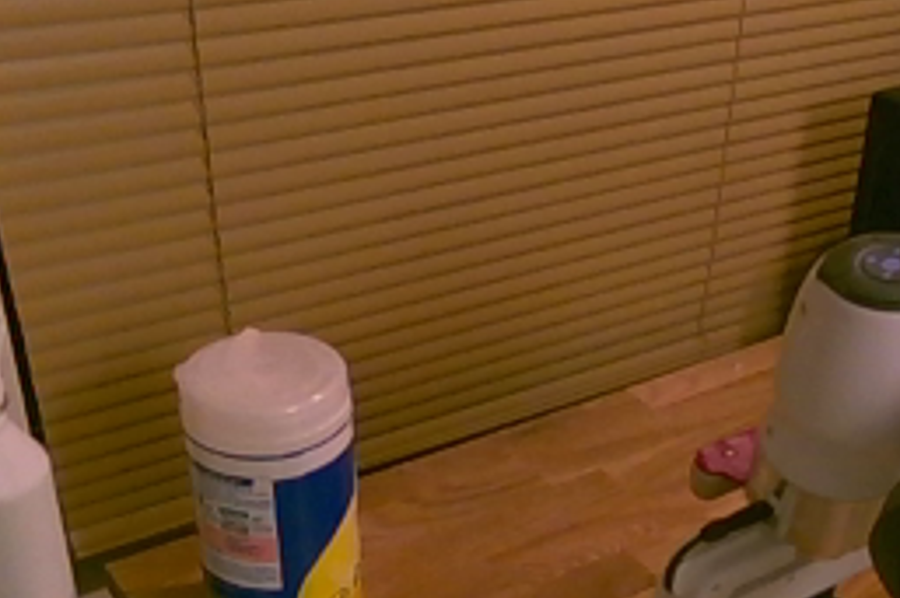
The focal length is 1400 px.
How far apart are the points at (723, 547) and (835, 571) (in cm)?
10.4
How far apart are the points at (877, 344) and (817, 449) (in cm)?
8.0
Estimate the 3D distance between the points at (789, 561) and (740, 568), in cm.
4.6
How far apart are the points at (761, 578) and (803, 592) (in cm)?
5.0
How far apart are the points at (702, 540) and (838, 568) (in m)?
0.13
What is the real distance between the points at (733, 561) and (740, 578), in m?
0.02
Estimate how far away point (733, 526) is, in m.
0.78
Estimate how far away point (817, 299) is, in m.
0.70
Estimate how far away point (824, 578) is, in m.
0.86
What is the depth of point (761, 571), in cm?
80.2
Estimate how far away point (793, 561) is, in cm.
82.1
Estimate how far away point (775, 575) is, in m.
0.82
